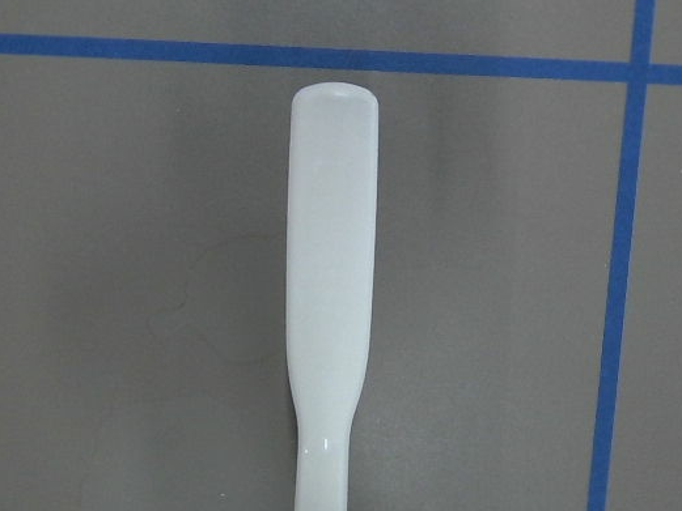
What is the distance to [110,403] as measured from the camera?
32.6cm

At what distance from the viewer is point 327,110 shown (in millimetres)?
265

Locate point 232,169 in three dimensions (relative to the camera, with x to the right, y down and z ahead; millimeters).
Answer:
(-57, -45, 317)

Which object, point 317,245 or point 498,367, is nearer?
point 317,245

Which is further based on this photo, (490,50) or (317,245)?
(490,50)

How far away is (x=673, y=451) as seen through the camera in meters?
0.329

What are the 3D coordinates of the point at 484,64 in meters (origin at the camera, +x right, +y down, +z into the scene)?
(0.074, -0.098, 0.313)

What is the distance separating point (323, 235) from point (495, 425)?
14.8 cm

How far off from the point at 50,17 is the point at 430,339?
258 millimetres

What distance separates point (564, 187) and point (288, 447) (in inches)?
7.98

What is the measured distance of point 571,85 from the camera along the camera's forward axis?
1.031 ft

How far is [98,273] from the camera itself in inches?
12.63

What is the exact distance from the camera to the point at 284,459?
1.080ft

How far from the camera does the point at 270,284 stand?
32.2 centimetres

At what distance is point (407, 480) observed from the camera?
0.330 m

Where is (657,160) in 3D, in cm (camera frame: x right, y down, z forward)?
(16.5, -5.0, 31.7)

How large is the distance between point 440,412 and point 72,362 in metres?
0.201

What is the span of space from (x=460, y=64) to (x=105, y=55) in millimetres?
182

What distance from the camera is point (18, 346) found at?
32.4cm

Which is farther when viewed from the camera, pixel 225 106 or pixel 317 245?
pixel 225 106

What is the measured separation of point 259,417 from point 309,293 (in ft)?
0.314
